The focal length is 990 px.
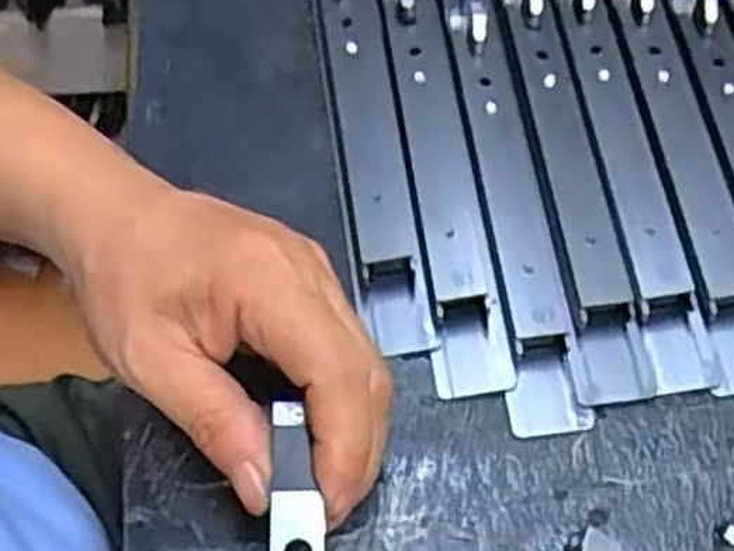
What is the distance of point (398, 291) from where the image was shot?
1.092ft

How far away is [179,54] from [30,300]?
94.6 cm

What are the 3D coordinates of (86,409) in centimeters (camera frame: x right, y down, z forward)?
(-12.4, 6.0, 43.5)

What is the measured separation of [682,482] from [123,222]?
0.18 metres

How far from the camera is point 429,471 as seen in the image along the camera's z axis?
297 millimetres

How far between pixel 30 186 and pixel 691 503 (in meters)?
0.22

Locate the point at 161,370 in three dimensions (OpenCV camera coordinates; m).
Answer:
(-0.055, 0.026, 0.264)

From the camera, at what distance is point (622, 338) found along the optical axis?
0.31m

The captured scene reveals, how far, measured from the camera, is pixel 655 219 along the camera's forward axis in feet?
1.08

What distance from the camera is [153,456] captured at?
0.990ft

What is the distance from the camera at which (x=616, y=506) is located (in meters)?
0.29

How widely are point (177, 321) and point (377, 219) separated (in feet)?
0.28

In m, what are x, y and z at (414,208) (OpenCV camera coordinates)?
(0.016, -0.022, 0.330)

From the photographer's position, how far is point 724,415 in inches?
12.00

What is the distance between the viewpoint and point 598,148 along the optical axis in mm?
340

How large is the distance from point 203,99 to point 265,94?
0.02 meters

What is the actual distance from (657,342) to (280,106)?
0.16 m

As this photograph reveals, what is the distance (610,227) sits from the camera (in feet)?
1.06
